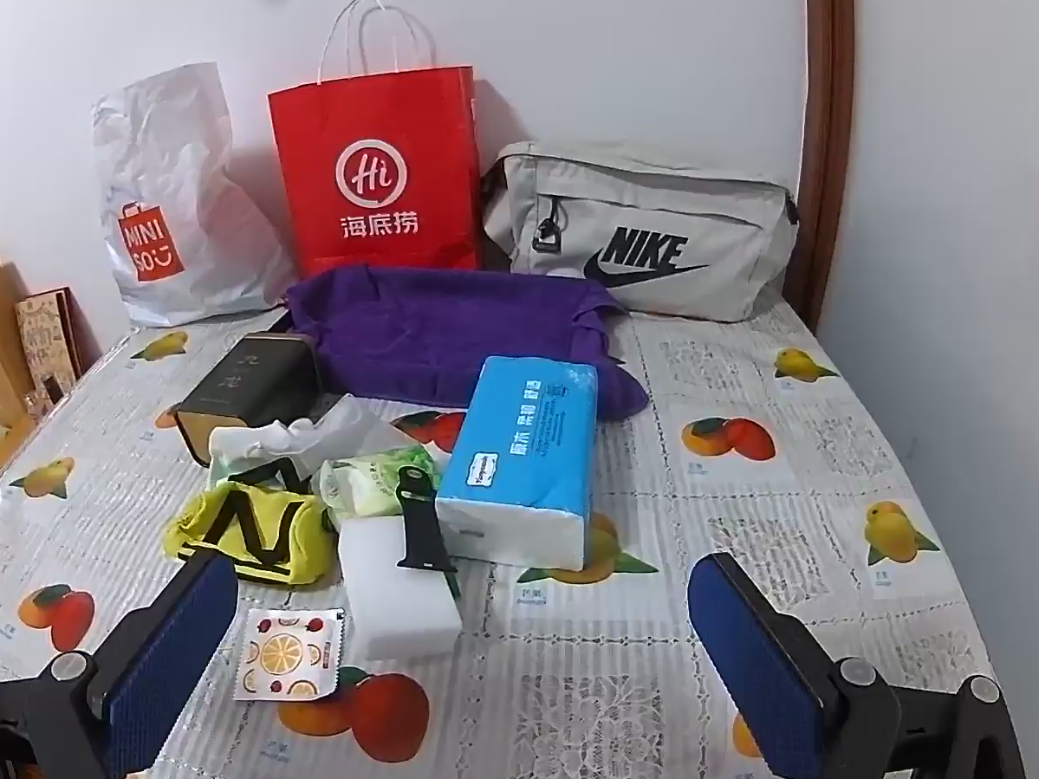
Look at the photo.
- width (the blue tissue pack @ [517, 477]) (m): 0.087
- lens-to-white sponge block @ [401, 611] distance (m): 0.262
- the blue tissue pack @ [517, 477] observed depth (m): 0.310
